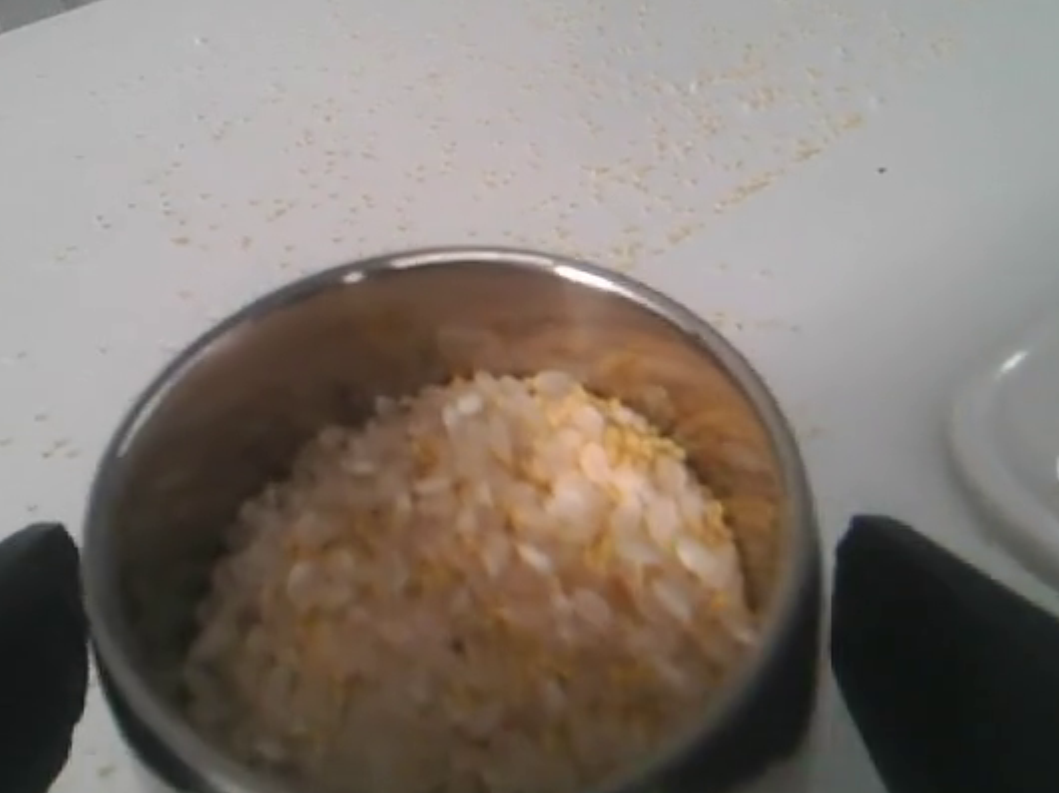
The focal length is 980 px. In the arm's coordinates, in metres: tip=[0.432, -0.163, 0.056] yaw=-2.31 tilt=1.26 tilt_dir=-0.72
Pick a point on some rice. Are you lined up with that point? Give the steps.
Rice: at (480, 602)
Spot straight below the gripper: (458, 589)
Error right in the image ≈ 0.003 m
Error up in the image ≈ -0.006 m
Image right, in the arm's axes = (cos(yaw), sin(yaw)) = (cos(-2.31), sin(-2.31)) = (-0.674, -0.739)
Image up, in the arm's axes = (-sin(yaw), cos(yaw)) = (0.739, -0.674)
Move = error right * image right + error up * image up = 0.003 * (-0.674, -0.739) + (-0.006) * (0.739, -0.674) = (-0.006, 0.002) m
Goal = tip + move = (0.432, -0.163) + (-0.006, 0.002) = (0.426, -0.161) m
Distance to move = sqrt((-0.006)^2 + 0.002^2) = 0.006 m
Lined up (within 0.02 m)? 0.006 < 0.02, so yes
